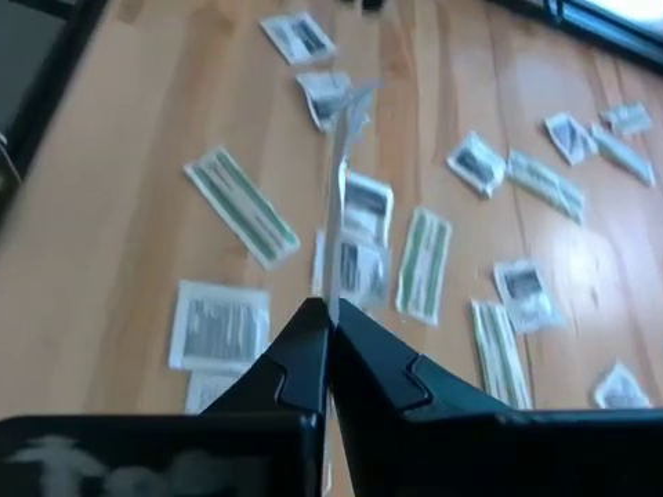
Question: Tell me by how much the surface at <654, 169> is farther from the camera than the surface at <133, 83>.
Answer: 22.7cm

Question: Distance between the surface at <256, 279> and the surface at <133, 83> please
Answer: 16.8cm

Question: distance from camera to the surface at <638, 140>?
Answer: 54.9cm

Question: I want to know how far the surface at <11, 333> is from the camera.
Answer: 21.7cm

